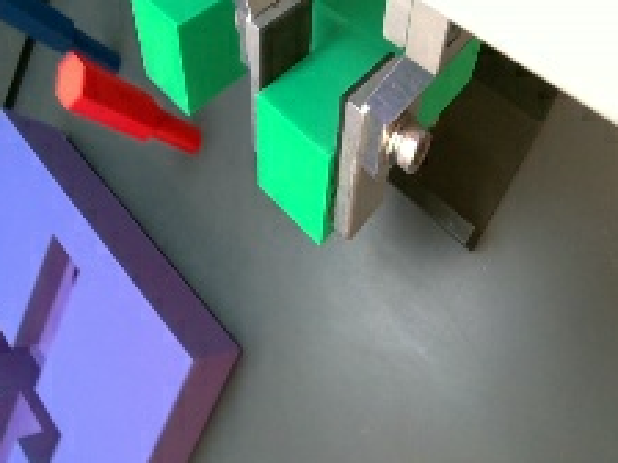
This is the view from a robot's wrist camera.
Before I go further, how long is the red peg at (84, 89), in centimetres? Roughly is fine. Probably 10cm.
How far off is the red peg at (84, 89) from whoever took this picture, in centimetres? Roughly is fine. Looks like 22cm.
